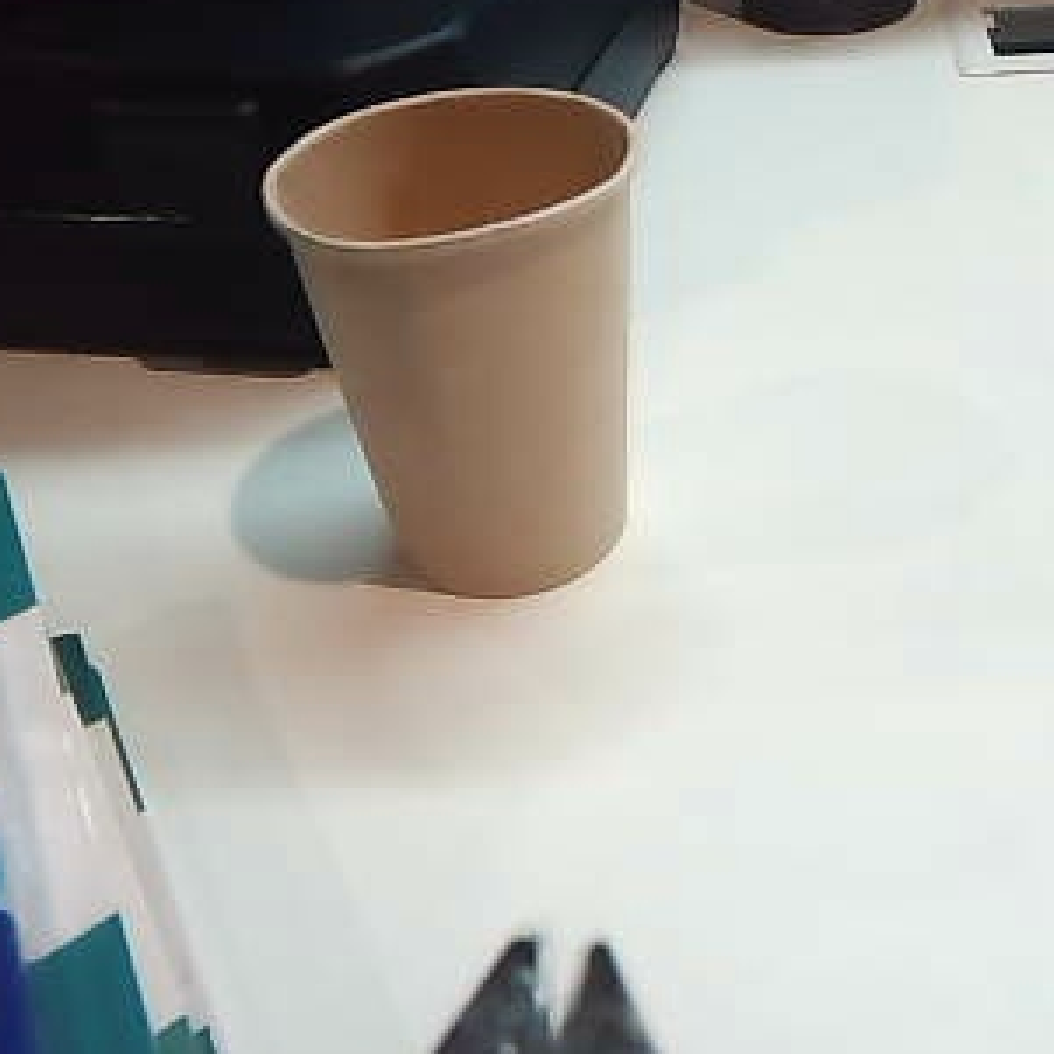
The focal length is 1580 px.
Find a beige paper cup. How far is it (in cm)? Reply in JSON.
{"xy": [467, 337], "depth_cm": 30.6}
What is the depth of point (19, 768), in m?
0.253
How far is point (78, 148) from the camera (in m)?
0.413
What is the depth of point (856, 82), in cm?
58.7
